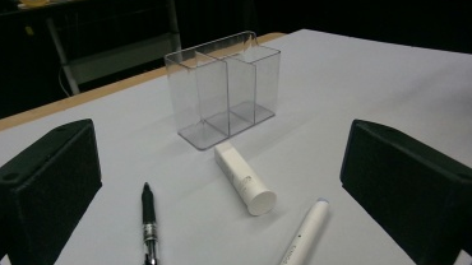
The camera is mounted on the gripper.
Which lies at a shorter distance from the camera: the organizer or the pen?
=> the pen
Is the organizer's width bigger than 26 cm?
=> no
